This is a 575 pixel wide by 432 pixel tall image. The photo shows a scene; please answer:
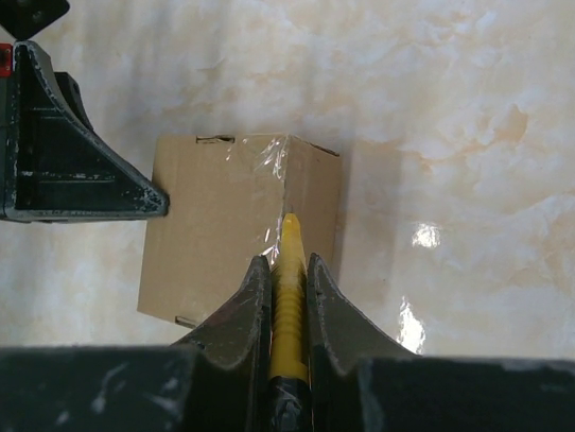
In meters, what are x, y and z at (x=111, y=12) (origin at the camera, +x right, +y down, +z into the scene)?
(-0.157, -0.182, 0.373)

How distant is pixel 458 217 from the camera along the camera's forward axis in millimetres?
237

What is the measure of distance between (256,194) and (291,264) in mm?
99

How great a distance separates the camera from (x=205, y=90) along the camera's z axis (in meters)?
0.322

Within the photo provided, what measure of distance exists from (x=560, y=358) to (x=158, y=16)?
37.4 cm

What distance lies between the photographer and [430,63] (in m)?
0.248

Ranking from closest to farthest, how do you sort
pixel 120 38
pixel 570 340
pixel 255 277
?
pixel 255 277 → pixel 570 340 → pixel 120 38

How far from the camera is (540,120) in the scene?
0.723ft

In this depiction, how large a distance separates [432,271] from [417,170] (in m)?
0.061

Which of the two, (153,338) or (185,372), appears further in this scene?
(153,338)

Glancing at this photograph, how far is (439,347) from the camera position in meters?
0.238

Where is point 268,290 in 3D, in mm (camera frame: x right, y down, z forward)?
(-5, 20, 112)

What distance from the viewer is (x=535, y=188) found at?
220 mm

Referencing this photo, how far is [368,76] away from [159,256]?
0.569 ft

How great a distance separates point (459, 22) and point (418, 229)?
12.7 centimetres

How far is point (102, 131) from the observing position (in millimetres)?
370

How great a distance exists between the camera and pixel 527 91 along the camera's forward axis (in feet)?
0.734

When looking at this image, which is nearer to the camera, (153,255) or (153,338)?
(153,255)

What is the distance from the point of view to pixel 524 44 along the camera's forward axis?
0.225 m

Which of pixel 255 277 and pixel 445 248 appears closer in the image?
pixel 255 277

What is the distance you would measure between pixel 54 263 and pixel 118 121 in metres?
0.145

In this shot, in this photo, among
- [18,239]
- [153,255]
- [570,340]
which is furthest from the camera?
[18,239]

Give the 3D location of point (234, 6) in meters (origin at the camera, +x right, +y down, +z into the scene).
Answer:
(-0.040, -0.159, 0.314)
